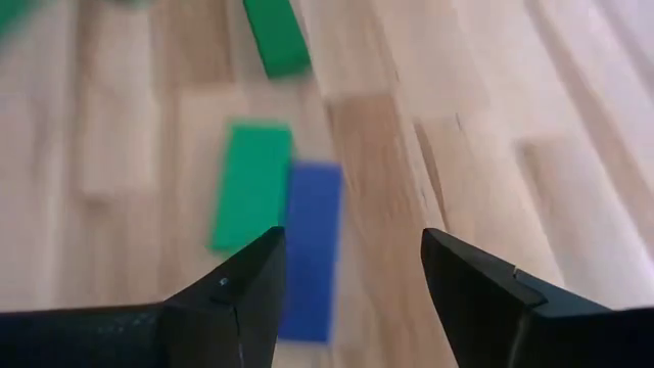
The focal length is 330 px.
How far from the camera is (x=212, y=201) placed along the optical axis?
0.160 meters

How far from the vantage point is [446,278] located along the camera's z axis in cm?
9.1

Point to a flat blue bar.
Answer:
(311, 245)

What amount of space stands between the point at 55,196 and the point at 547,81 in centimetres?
26.5

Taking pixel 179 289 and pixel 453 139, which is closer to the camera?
pixel 179 289

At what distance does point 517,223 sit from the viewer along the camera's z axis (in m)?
0.159

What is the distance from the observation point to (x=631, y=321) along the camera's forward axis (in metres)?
0.043

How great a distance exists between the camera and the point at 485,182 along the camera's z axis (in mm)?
166

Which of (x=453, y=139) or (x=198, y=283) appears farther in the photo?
(x=453, y=139)

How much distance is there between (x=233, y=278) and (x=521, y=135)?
16.6cm

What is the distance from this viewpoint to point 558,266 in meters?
0.153

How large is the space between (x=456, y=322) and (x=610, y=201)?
134 millimetres

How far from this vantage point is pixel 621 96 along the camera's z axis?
18.4 centimetres

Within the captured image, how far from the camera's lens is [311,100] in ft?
0.587

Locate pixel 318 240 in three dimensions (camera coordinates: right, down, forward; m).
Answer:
(-0.007, 0.024, 0.142)

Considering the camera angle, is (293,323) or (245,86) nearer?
(293,323)

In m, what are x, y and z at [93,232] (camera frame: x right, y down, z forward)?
(-0.112, 0.022, 0.153)
